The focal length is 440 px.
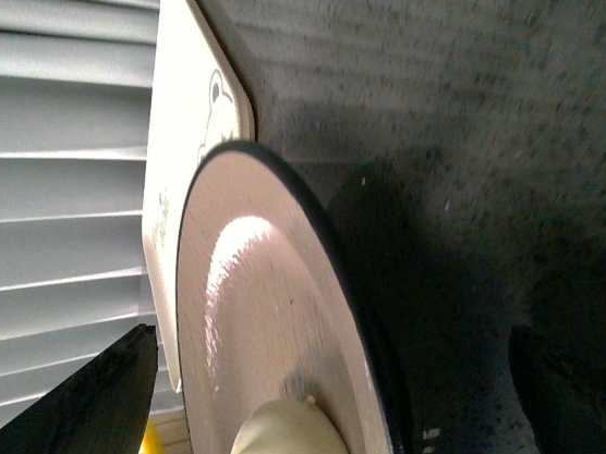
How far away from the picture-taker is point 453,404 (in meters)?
0.14

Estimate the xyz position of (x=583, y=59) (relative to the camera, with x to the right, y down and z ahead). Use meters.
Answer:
(0.064, -0.038, 0.102)

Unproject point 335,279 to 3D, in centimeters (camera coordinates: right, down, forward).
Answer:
(0.8, 1.3, 10.6)

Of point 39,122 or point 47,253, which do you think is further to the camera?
point 47,253

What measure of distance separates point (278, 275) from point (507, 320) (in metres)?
0.10

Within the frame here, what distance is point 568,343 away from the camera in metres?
0.11

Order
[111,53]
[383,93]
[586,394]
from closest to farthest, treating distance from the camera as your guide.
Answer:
[586,394] < [383,93] < [111,53]

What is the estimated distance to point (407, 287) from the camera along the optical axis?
0.518 ft

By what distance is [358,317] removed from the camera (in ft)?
0.32

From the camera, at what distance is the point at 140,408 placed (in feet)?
0.29

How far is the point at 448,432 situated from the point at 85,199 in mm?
610

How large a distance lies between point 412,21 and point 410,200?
2.38 inches

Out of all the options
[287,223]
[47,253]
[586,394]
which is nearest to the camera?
[586,394]

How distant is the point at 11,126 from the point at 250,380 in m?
0.46

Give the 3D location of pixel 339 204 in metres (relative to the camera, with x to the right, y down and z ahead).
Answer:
(0.016, -0.010, 0.194)

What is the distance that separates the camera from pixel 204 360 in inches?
10.25

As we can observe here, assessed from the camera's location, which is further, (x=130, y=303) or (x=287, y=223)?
(x=130, y=303)

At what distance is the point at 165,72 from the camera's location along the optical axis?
46.6cm

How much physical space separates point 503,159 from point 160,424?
385 mm

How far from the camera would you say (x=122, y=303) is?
84.9 centimetres

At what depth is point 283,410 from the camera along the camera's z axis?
0.16 meters

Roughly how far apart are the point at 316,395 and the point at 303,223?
0.312 ft

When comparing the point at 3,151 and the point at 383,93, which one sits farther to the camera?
the point at 3,151
